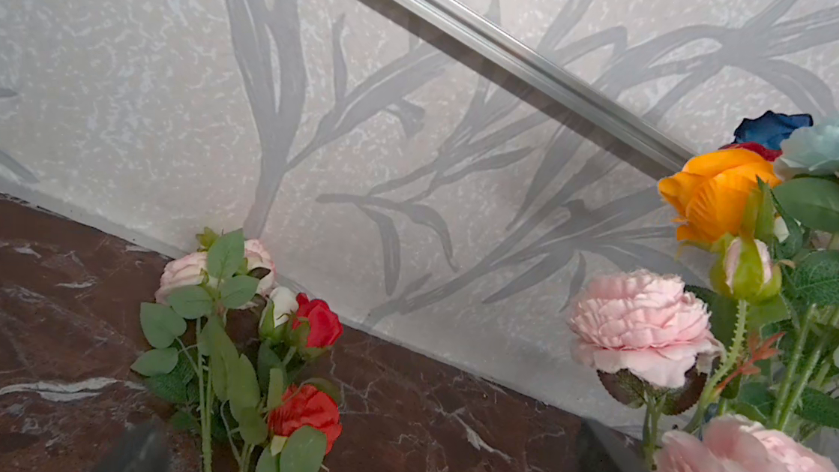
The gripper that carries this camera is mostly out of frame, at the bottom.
<question>need to line the fingers up with the peach rose near x=638, y=323, which way, left or right? Format: JSON</question>
<answer>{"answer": "right"}</answer>
<question>Distance from the jaw tips to the peach rose near x=638, y=323 along the approach axis, in mm? Format: JSON</question>
<answer>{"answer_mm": 130}</answer>
